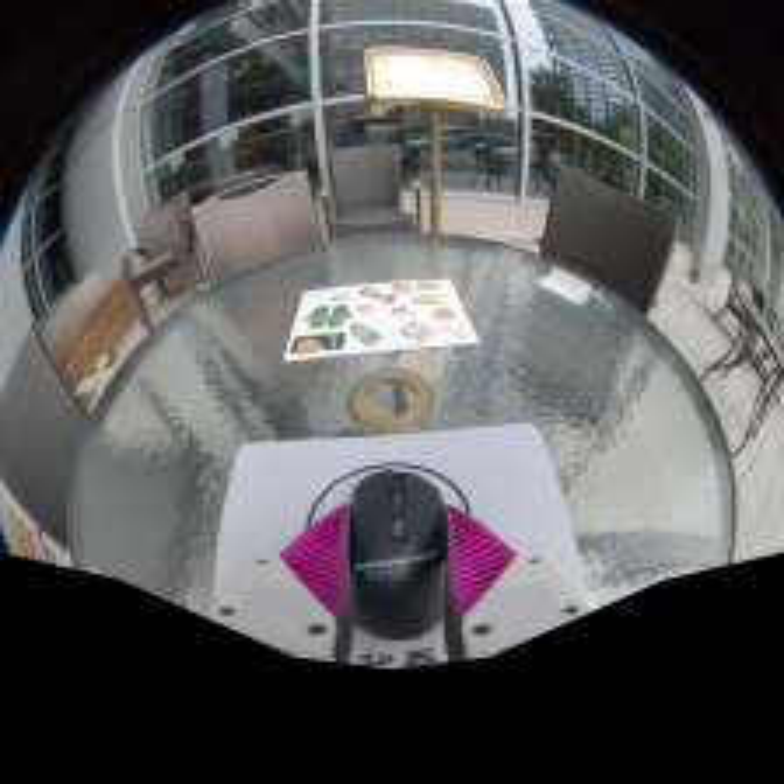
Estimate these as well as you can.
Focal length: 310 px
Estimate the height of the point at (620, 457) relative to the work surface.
0.000 metres

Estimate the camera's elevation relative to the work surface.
0.212 metres

